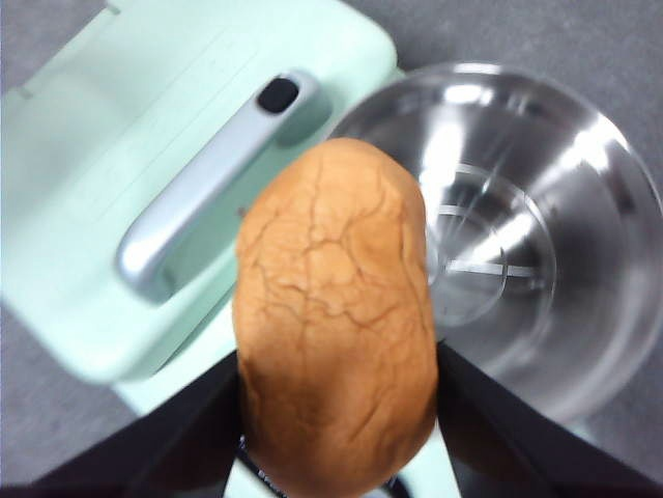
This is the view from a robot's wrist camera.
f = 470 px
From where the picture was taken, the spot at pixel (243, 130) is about 22 cm away.
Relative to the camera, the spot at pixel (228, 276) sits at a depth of 26 cm.
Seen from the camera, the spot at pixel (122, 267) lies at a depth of 22 cm.
